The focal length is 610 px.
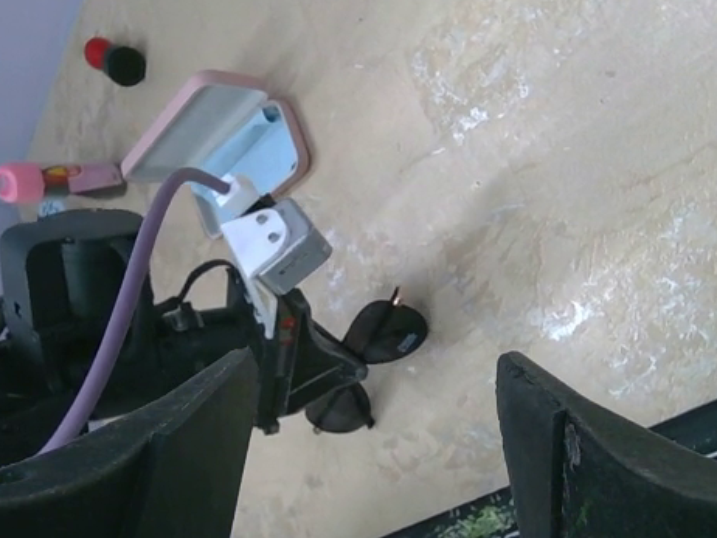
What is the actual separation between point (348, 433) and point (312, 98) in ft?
0.94

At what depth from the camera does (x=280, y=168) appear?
54.0cm

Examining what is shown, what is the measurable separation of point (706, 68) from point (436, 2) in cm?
18.3

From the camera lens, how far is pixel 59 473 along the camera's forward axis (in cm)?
7.7

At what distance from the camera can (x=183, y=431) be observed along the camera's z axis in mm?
98

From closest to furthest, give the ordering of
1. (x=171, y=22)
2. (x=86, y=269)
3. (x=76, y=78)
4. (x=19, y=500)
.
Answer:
(x=19, y=500) < (x=86, y=269) < (x=171, y=22) < (x=76, y=78)

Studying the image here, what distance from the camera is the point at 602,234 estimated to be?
14.09 inches

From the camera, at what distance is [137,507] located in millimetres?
79

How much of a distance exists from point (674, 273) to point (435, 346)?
17.9cm

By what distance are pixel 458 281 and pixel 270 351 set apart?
0.14m

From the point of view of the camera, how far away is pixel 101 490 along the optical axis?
7.1 centimetres

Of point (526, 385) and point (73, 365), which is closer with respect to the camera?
point (526, 385)

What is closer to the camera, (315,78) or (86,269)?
(86,269)

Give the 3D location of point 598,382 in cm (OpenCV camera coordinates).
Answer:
(15.0, 7.1, 36.9)

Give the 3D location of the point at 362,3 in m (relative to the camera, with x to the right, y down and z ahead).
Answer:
(0.003, -0.196, 0.462)

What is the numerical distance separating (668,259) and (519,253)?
94 millimetres

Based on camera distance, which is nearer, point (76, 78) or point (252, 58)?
point (252, 58)

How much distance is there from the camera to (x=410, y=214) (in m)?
0.46

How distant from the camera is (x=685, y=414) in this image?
1.104 ft

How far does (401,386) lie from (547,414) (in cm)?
38.3

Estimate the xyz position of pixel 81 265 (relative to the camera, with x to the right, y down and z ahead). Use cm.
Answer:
(-13.9, -0.1, 31.3)

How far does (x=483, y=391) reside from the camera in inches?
16.90

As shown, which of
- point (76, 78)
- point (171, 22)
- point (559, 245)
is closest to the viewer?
point (559, 245)
